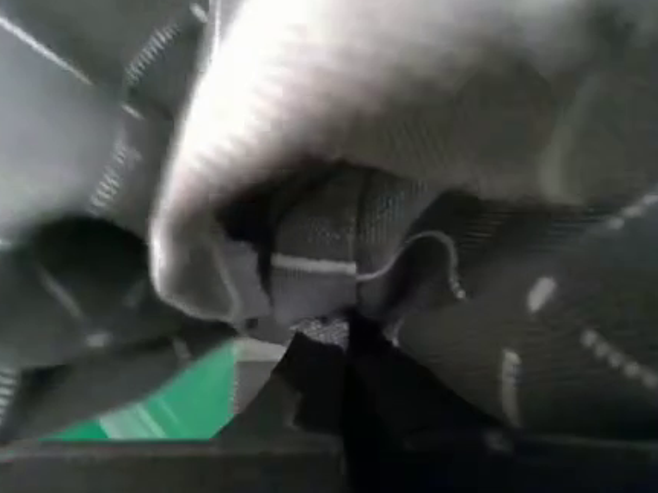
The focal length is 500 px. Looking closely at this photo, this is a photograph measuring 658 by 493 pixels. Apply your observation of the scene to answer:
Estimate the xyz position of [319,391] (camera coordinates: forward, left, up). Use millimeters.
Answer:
(71, 1, -21)

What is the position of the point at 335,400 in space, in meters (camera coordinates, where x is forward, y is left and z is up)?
(0.068, -0.001, -0.021)

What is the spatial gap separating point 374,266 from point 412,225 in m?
0.011

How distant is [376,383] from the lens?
7.5 centimetres

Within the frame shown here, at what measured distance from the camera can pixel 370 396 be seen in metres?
0.074

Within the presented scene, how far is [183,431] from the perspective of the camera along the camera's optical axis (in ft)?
0.868

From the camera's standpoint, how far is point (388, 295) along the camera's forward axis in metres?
0.096

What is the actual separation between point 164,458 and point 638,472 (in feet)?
0.113

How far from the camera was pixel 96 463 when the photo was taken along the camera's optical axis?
0.113 ft

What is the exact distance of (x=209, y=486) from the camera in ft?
0.117

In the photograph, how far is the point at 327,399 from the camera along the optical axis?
6.8 cm

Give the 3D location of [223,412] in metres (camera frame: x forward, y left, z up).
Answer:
(0.256, 0.055, -0.087)

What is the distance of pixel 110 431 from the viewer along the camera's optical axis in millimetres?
273

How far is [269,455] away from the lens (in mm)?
36

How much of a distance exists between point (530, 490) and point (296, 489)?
0.017m
